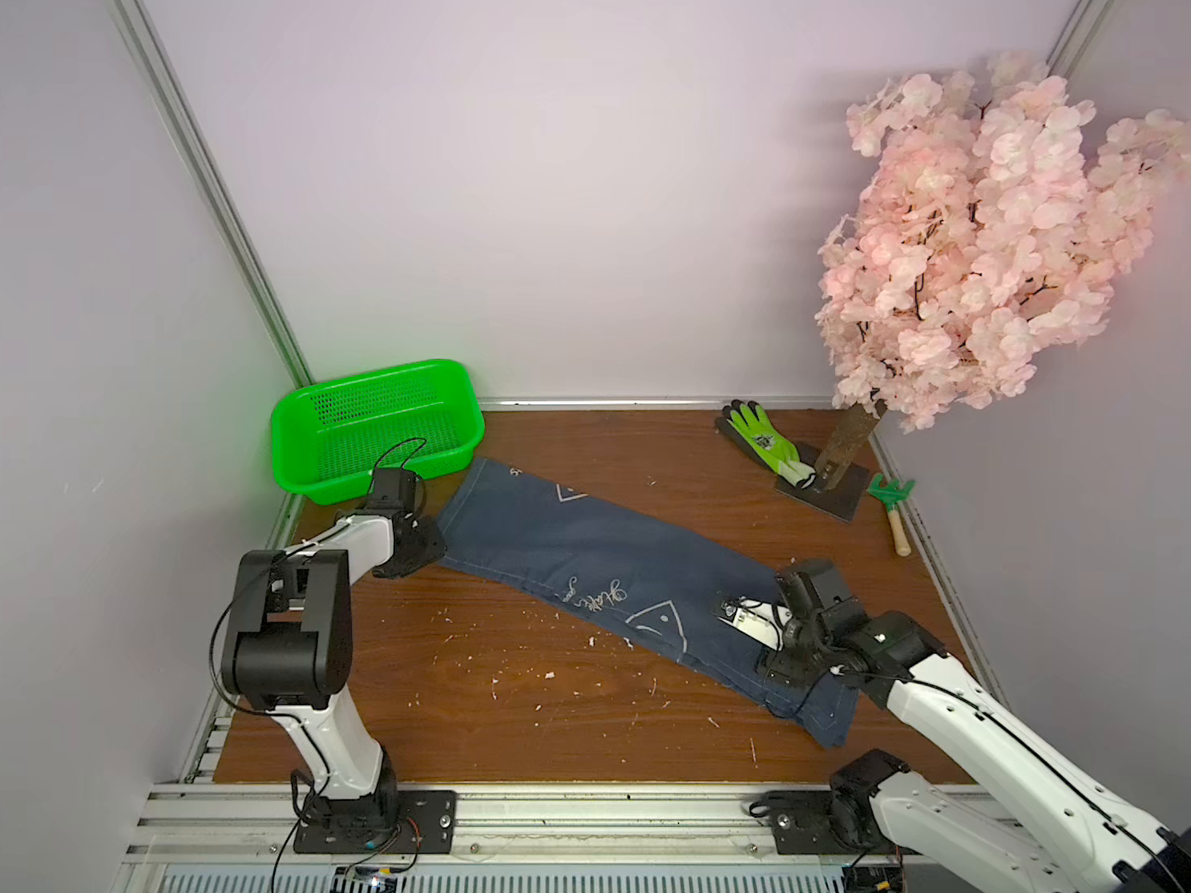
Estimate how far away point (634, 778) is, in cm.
78.2
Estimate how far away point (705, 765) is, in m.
0.796
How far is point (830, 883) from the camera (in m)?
0.710
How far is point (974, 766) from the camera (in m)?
0.484
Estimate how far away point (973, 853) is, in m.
0.526
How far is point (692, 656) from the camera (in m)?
0.870
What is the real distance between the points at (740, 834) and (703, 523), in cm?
47.6
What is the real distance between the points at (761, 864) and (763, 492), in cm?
59.4
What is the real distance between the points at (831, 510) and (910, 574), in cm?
16.1
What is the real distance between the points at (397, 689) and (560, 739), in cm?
25.2
